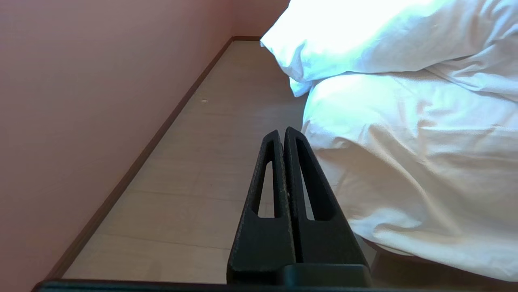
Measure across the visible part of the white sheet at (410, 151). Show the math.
Actual size: about 30.9 cm
Edges: (410, 72), (410, 254)
Size in pixels = 254 - 72 = 182 px
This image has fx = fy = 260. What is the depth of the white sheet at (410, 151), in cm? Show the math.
Depth = focal length * actual size / size in pixels = 260 * 30.9 / 182 = 44.1 cm
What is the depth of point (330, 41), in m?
0.45
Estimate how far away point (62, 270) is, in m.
0.75
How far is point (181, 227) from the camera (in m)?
0.87
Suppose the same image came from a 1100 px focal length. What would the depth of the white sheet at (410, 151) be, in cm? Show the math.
Depth = focal length * actual size / size in pixels = 1100 * 30.9 / 182 = 186.8 cm
